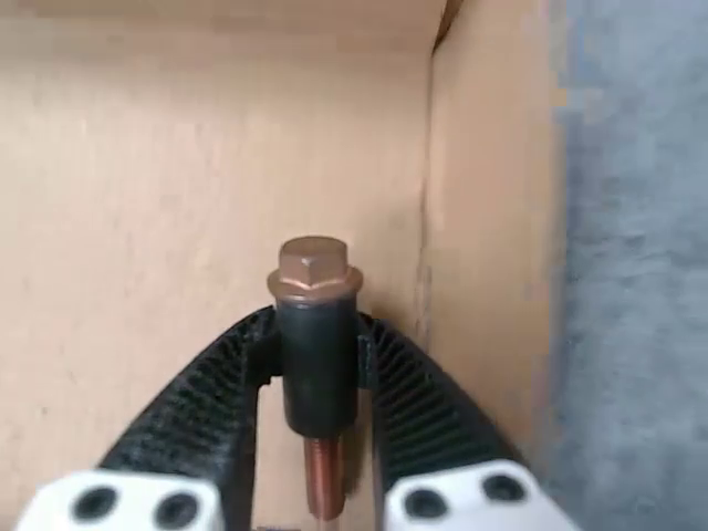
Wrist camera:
I'd like the distance from the camera to the cardboard box at <145, 177>. Round it.
15 centimetres
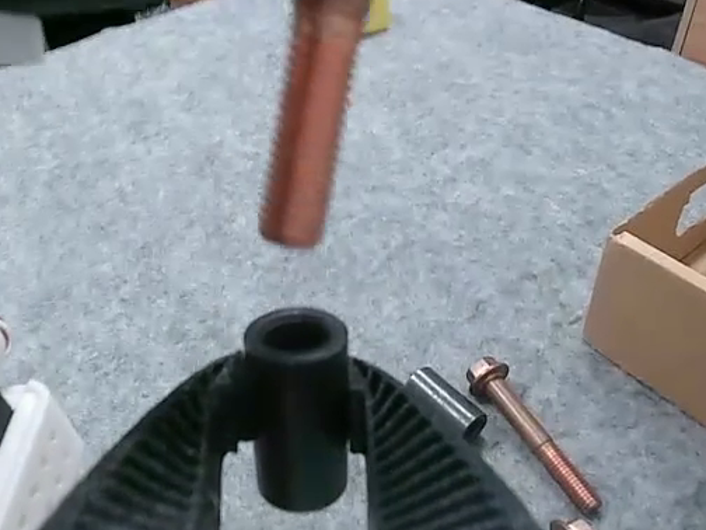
I'd like the distance from the camera to the spot at <355, 246>. Round it.
36 centimetres
